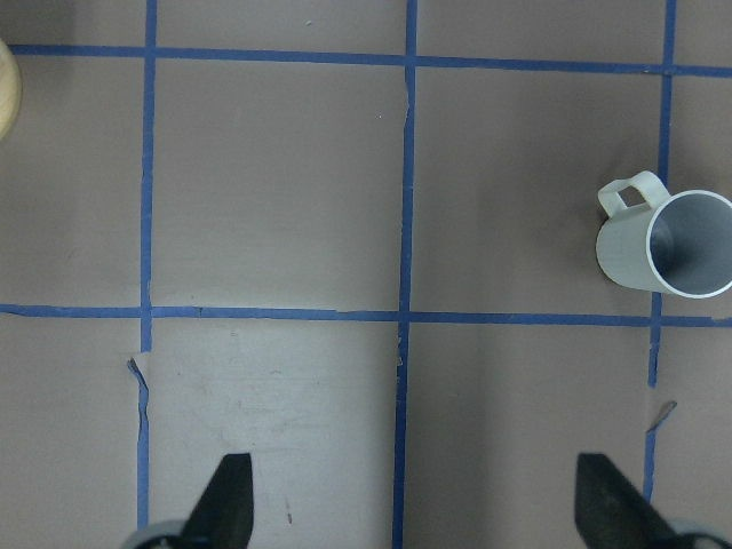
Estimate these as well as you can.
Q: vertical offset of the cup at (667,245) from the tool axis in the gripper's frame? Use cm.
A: up: 4.8
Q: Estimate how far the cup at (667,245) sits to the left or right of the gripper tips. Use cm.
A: right: 26.7
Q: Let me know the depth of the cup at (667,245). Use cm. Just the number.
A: 50.1
